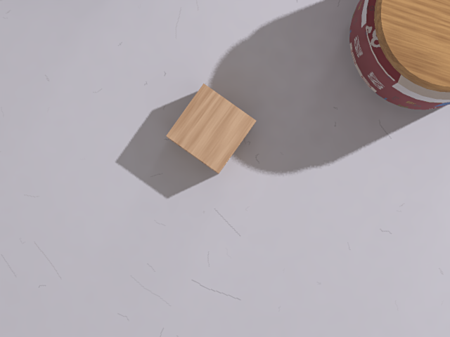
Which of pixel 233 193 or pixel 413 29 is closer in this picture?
pixel 413 29

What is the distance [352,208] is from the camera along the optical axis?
0.81 meters

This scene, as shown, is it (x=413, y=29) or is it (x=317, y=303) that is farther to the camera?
(x=317, y=303)

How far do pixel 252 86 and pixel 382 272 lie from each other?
5.56 inches

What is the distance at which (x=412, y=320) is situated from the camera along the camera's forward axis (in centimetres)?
81.1

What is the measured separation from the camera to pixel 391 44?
0.70m

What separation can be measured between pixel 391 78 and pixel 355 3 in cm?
10.7

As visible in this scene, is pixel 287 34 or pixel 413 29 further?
pixel 287 34

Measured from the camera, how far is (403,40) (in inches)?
27.54

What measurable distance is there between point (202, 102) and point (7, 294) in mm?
173

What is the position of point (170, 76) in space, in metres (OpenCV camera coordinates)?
(-0.034, -0.058, 0.812)

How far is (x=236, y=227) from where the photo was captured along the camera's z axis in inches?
31.94

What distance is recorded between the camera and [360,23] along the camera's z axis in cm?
74.9

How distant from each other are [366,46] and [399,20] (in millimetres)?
40

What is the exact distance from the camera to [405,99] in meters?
0.76

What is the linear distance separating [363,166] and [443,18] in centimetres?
14.1

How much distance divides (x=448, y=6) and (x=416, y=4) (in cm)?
1.7

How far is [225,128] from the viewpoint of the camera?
77.4 centimetres

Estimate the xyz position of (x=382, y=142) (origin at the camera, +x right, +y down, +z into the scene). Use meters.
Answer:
(0.098, -0.016, 0.813)

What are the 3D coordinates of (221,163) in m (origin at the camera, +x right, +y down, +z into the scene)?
(-0.002, -0.003, 0.773)

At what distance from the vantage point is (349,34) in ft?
2.67
